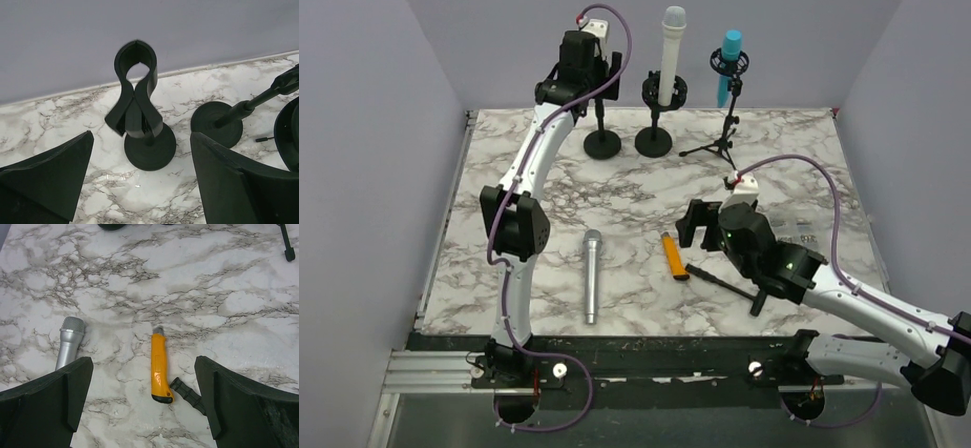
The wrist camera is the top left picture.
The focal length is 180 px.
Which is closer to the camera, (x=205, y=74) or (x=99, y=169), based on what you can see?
(x=99, y=169)

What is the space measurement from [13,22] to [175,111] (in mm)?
318

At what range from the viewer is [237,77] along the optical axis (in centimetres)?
42.9

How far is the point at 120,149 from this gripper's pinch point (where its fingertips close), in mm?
265

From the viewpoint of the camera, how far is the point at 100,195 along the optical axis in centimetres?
37.8

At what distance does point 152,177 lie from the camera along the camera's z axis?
1.252 ft

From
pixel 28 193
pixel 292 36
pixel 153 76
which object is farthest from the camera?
pixel 292 36

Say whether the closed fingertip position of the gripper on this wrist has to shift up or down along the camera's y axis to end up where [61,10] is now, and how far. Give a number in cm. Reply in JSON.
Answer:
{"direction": "up", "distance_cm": 15.3}

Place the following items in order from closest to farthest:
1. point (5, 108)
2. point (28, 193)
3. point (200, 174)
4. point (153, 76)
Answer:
point (28, 193)
point (200, 174)
point (153, 76)
point (5, 108)

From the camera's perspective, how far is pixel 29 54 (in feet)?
0.992

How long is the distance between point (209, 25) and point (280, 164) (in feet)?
1.031

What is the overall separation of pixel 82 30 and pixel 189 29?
17.8cm

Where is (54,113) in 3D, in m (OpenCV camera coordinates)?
(-0.228, 0.000, 0.429)

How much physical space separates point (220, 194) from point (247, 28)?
0.358 metres

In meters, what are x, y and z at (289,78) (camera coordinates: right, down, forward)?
(0.116, -0.030, 0.151)

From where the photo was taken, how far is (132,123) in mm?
171

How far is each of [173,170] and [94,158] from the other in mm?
173

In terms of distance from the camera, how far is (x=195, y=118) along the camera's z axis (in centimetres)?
39.4

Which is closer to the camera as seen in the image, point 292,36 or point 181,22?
point 181,22

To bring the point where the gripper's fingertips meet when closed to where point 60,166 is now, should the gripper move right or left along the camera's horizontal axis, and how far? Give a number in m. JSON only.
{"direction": "left", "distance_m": 0.040}

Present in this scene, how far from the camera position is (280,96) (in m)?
0.413

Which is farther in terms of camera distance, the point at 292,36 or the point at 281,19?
the point at 292,36

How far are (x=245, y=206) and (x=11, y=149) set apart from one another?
49.4 centimetres

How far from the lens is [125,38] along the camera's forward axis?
31.0 cm

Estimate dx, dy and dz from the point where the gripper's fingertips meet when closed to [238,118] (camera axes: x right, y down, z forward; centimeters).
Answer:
(14.5, -1.2, 13.6)

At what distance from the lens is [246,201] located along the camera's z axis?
6.8 cm

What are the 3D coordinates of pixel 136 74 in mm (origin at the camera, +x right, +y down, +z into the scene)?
(-34, -95, 432)
